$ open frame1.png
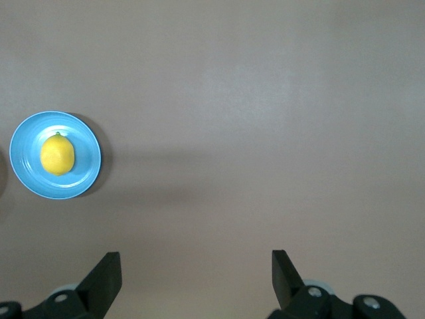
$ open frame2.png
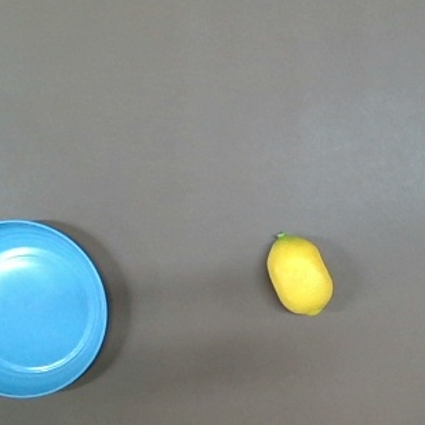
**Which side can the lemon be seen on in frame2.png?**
right

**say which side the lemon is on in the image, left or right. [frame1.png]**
left

